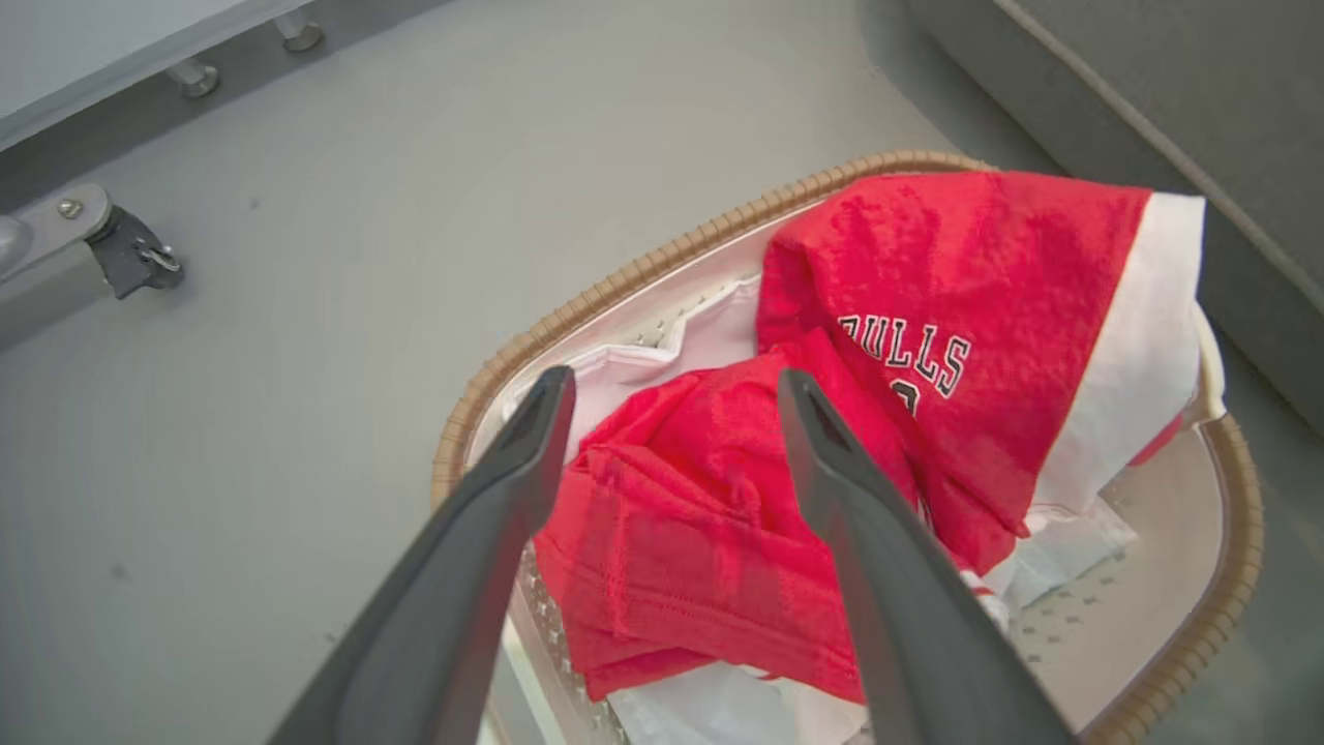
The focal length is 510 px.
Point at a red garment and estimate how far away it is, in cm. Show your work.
Pixel: (939, 277)
Opposite edges: (616, 689), (1090, 184)
Span in pixels = √((1090 − 616)² + (689 − 184)²) = 693 px
Physical span ≈ 26.8 cm
Distance from the camera = focal length × physical span / span in pixels = 510 × 26.8 / 693 = 19.7 cm
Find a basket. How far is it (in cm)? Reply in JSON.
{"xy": [1119, 637], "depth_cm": 18.6}
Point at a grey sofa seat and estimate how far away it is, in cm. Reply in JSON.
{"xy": [1165, 91], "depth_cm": 26.5}
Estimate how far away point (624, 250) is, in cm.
38.8
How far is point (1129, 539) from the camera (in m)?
0.221
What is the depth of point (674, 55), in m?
0.450
